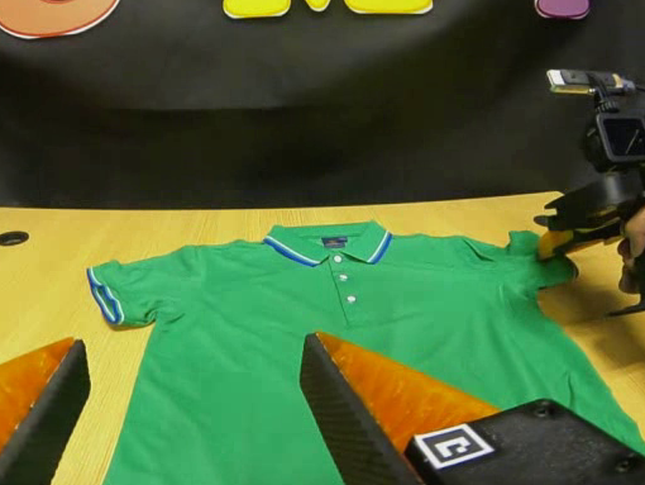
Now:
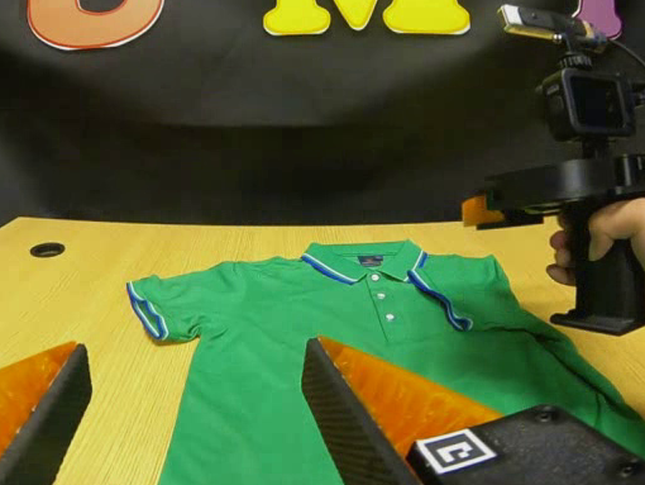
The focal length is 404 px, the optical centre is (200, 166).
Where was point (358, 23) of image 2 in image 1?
[319, 4]
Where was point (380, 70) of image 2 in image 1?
[341, 50]
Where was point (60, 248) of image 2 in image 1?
[23, 237]
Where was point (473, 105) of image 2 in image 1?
[438, 85]
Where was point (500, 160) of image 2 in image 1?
[466, 137]
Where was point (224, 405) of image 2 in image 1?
[177, 390]
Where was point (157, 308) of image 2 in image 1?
[115, 293]
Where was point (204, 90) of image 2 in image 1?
[163, 74]
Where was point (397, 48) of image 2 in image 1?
[359, 28]
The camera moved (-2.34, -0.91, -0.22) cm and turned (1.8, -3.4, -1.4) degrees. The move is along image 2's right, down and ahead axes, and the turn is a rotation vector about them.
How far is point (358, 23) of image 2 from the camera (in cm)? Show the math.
Same point in image 1: (319, 4)
Lens distortion: too large to triangulate
Depth by eye ≈ 54.6 cm
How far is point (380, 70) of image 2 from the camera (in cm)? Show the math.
Same point in image 1: (341, 50)
Lens distortion: too large to triangulate
Depth by eye ≈ 55.3 cm
